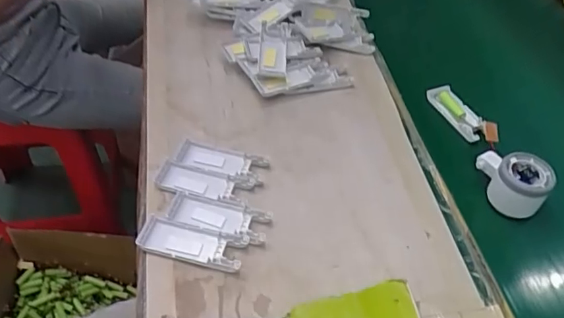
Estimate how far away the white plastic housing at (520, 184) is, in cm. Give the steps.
Endpoints: (476, 168), (552, 168)
Physical span ≈ 8.9 cm
Apparent span = 552 − 476 = 76 px
Focal length ≈ 500 px
Distance = focal length × physical span / apparent span = 500 × 8.9 / 76 = 58.6 cm
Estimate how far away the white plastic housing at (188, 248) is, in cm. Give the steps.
Endpoints: (137, 236), (241, 264)
Physical span ≈ 10.8 cm
Apparent span = √((241 − 137)² + (264 − 236)²) = 108 px
Distance = focal length × physical span / apparent span = 500 × 10.8 / 108 = 50.0 cm
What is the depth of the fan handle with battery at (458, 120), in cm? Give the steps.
Endpoints: (428, 89), (495, 143)
Physical span ≈ 11.6 cm
Apparent span = √((495 − 428)² + (143 − 89)²) = 86 px
Distance = focal length × physical span / apparent span = 500 × 11.6 / 86 = 67.4 cm
